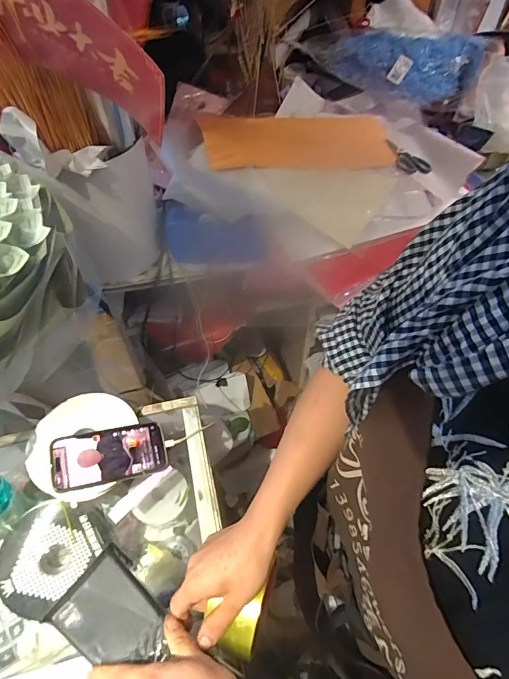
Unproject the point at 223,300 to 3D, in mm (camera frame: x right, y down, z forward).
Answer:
(-74, -94, 972)

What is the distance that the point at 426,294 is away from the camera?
0.30 metres

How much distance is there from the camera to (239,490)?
1223 mm

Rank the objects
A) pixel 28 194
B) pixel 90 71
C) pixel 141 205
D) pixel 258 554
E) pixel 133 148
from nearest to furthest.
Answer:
pixel 258 554 → pixel 90 71 → pixel 28 194 → pixel 133 148 → pixel 141 205

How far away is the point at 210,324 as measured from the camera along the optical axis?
1.00 m

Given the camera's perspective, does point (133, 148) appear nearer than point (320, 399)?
No

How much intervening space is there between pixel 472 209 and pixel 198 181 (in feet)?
2.39

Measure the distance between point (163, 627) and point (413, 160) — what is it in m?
1.12

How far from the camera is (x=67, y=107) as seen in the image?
1.919 ft

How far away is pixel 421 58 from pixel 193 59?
2.255 ft

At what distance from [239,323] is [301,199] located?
336mm

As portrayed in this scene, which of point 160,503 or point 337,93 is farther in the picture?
point 337,93

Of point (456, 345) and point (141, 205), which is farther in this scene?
point (141, 205)

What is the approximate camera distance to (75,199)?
2.314 feet

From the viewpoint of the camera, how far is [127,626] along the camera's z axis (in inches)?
15.22

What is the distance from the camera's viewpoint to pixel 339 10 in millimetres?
1359

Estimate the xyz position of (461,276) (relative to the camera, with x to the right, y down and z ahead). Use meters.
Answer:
(0.129, -0.039, 0.249)

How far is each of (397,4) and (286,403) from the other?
1314mm

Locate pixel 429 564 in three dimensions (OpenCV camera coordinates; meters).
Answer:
(0.100, 0.128, 0.228)

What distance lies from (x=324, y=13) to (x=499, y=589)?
162.6 cm

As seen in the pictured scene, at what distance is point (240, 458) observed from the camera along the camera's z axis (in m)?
1.26

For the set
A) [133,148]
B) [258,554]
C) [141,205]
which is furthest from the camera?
[141,205]

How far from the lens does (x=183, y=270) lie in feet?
2.93
